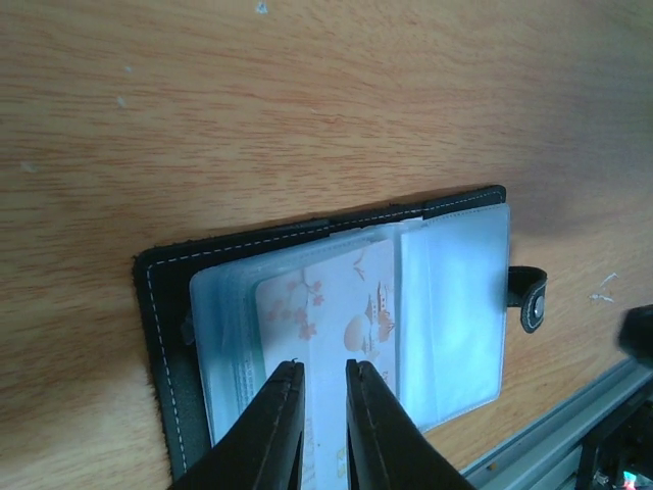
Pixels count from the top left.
**Give me the range from the camera to the surface at (263, 35). Answer in millimetres. A rough figure will do.**
105 mm or so.

**How far is the pale credit card @ (347, 306) from where the picture was taken? Answer in millimetres. A rough figure will do.**
It's about 125 mm away.

**If you stretched a string from the pale credit card @ (347, 306) straight to the surface at (607, 468), how long would it be? Answer in millimetres. A rough figure will do.**
The distance is about 357 mm.

**How far back from the lens is the surface at (190, 75)? Answer in millimetres. A rough figure will do.**
96 mm from the camera.

**Find the distance between the surface at (190, 229) and the camera. Answer in millimetres. A rough figure will do.**
The camera is 104 mm from the surface at (190, 229).

**How far does the surface at (509, 310) lie from the point of view of this shot? Answer in millimetres. A rough figure will do.**
Estimated at 211 mm.

**Give the range difference of the surface at (607, 468) relative to the surface at (466, 311). Answer in millimetres. A rough figure will do.**
It's 168 mm deeper.

